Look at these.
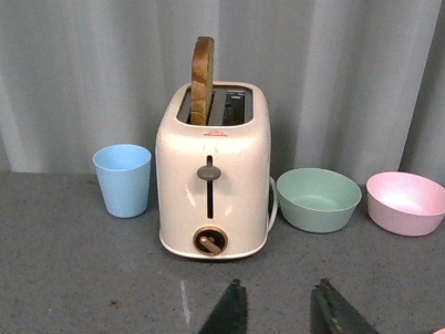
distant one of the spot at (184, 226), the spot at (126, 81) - The spot at (126, 81).
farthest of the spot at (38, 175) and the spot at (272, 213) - The spot at (38, 175).
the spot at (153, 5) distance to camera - 64.2 cm.
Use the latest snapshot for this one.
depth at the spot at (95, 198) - 67.9 cm.
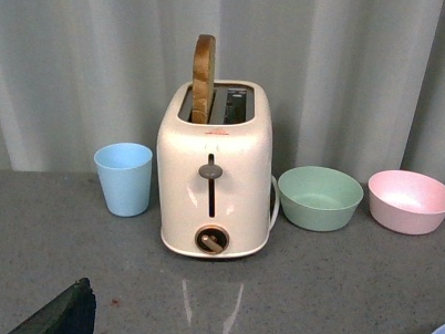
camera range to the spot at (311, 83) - 65.0 cm.
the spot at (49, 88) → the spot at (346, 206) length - 48.3 cm.
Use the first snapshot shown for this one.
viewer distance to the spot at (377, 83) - 64.7 cm.
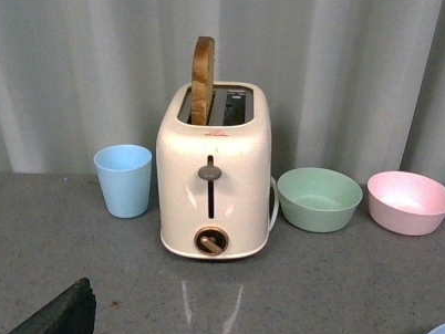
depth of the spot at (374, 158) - 69.4 cm.
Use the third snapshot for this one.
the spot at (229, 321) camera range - 45.6 cm.
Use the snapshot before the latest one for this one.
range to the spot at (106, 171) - 58.0 cm.
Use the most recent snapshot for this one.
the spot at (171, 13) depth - 64.7 cm.
